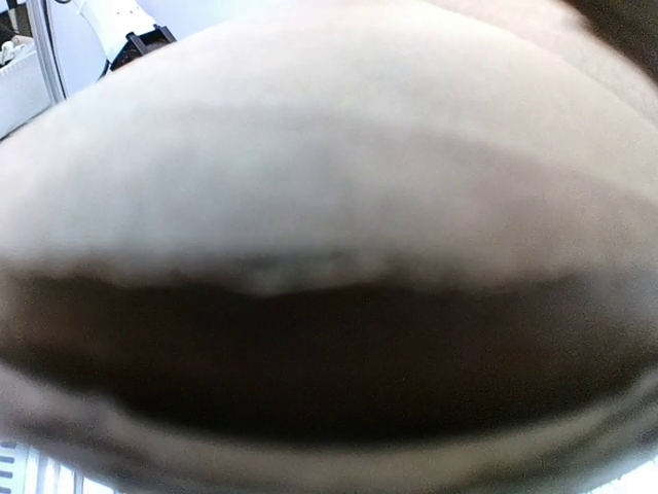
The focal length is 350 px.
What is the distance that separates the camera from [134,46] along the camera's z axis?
0.315m
